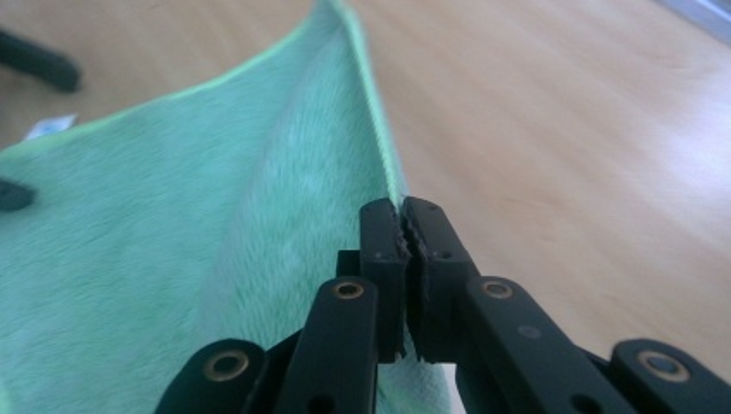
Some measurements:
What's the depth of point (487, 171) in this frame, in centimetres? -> I'd say 22 cm.
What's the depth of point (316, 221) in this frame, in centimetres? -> I'd say 20 cm.
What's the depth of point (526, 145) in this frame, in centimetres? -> I'd say 23 cm.
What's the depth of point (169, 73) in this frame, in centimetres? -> I'd say 24 cm.
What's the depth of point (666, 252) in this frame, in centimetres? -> I'd say 20 cm.
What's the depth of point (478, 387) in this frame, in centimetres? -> I'd say 6 cm.
